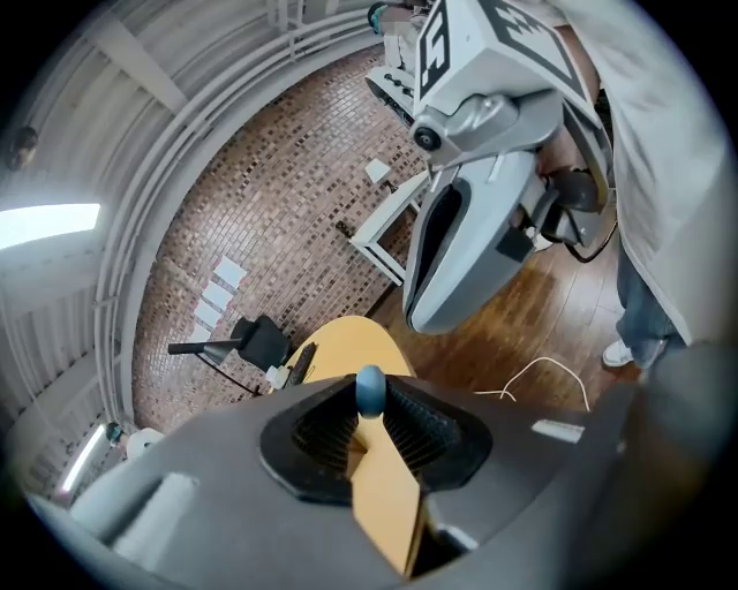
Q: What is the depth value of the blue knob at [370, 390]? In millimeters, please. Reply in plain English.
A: Close to 96 mm.
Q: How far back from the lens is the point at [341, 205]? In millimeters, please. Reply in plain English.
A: Somewhere near 1608 mm.
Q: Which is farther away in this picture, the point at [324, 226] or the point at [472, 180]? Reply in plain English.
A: The point at [324, 226] is deeper.
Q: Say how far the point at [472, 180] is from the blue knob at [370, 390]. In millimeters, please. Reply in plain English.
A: About 124 mm.
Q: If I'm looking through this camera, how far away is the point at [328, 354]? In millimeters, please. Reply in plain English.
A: The camera is 574 mm from the point at [328, 354].
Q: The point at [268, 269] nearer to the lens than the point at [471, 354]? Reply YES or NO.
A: NO
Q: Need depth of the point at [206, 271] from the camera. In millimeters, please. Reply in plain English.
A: It's 1371 mm away.
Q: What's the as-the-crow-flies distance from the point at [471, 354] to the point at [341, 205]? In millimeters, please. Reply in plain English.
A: Around 1656 mm, point to point.
